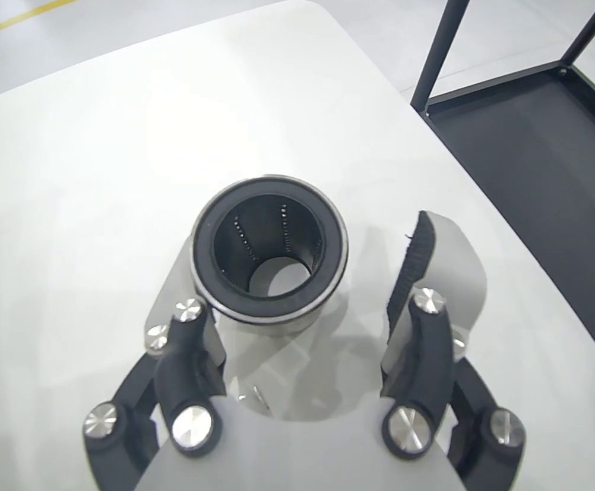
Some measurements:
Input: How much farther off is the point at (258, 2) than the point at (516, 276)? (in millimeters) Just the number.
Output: 1205
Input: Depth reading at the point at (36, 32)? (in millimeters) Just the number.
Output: 1386
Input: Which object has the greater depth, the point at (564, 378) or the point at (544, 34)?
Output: point at (544, 34)
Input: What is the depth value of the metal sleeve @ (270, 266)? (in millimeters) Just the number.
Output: 151
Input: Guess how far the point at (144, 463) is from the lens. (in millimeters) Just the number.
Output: 67
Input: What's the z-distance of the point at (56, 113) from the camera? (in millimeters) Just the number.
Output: 205
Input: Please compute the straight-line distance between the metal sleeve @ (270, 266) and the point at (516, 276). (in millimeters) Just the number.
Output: 138
